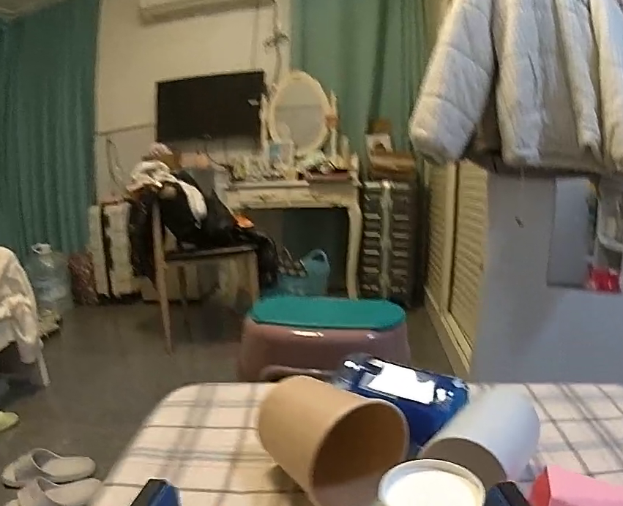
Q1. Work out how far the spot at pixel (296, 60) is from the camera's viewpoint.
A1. Approx. 9.0 ft

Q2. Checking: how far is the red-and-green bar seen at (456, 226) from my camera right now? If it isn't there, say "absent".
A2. absent

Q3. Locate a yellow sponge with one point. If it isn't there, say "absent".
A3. absent

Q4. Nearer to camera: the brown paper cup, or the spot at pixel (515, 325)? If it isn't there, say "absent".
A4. The brown paper cup

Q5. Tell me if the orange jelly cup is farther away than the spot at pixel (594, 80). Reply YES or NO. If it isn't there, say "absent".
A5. absent

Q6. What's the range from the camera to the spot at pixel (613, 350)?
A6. Approx. 4.1 ft

